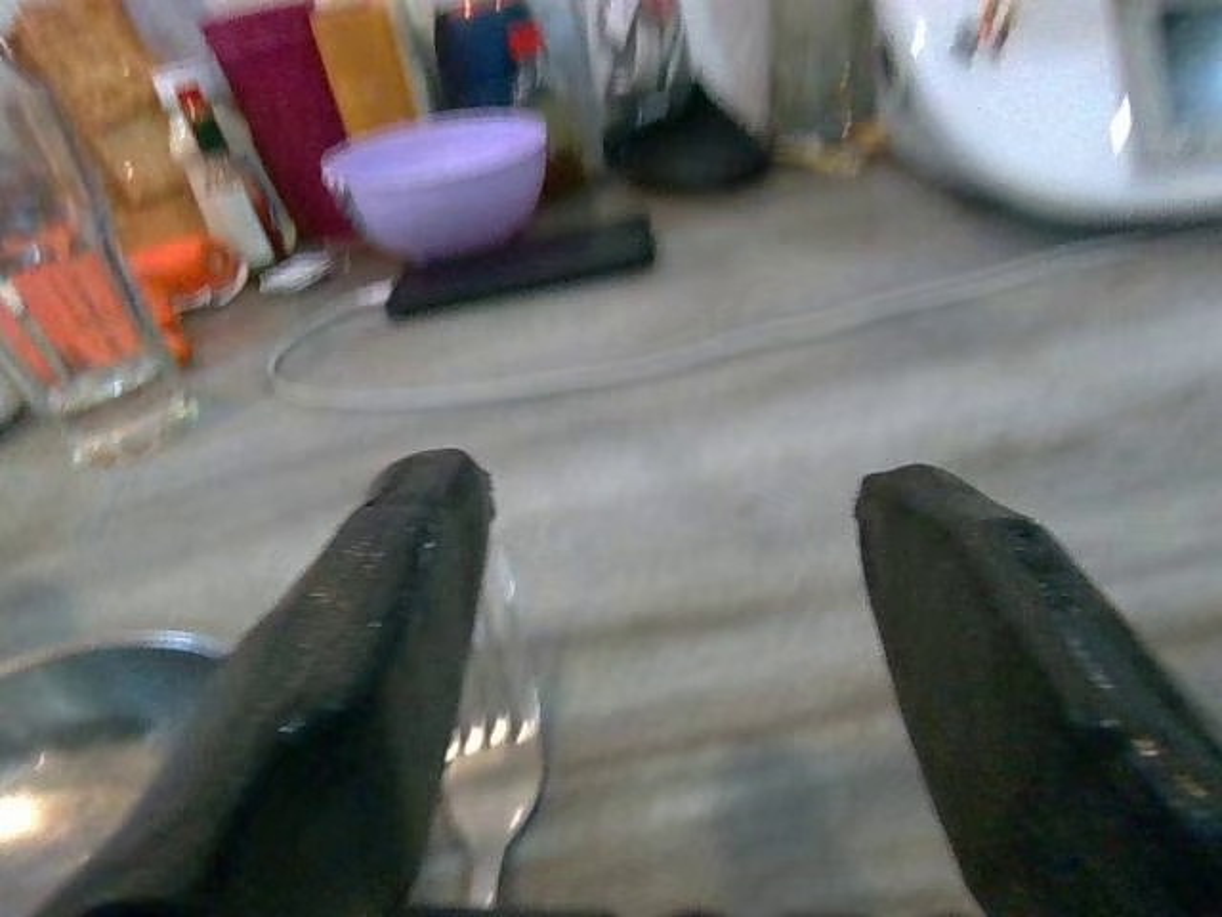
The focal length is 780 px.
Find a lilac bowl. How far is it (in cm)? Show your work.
Pixel: (443, 186)
Edges: (345, 208), (544, 164)
Size in pixels = √((544 - 345)² + (208 - 164)²) = 204 px
Actual size ≈ 12.1 cm
Depth = focal length × actual size / size in pixels = 780 × 12.1 / 204 = 46.3 cm
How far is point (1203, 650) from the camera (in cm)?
16.6
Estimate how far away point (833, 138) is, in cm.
52.9
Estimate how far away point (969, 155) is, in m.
0.33
